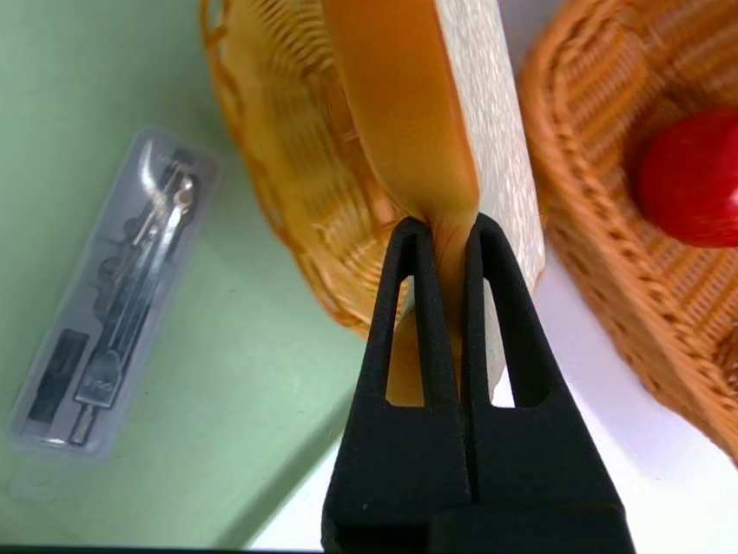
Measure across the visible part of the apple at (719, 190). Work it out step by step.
Real span ~ 7.2 cm
Edges: (714, 110), (724, 246)
Span in pixels = sqrt((724 - 714)**2 + (246 - 110)**2) = 136 px
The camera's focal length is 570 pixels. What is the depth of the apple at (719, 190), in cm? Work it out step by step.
Depth = focal length * real span / span in pixels = 570 * 7.2 / 136 = 30.2 cm
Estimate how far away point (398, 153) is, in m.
0.109
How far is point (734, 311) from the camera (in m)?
0.384
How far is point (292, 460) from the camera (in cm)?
25.3
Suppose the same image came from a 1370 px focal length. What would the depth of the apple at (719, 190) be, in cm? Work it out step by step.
Depth = focal length * real span / span in pixels = 1370 * 7.2 / 136 = 72.5 cm
